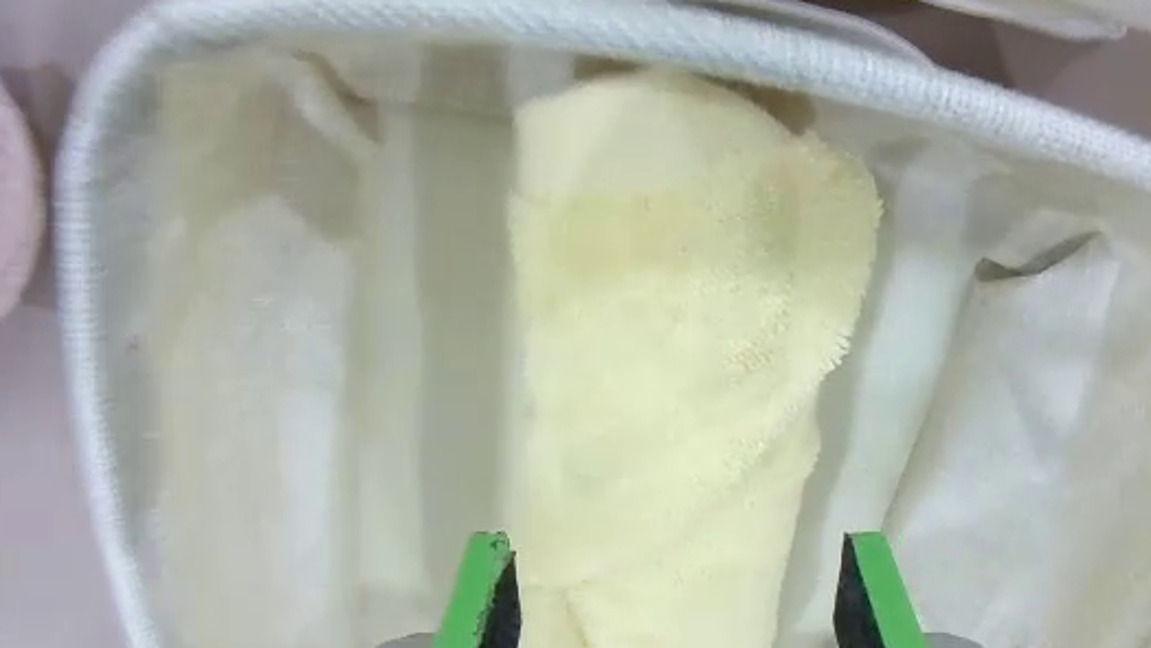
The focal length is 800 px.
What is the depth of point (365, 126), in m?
0.190
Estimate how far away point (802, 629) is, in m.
0.281
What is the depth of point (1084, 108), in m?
0.216
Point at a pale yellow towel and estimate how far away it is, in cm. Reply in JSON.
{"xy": [688, 392], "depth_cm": 14.9}
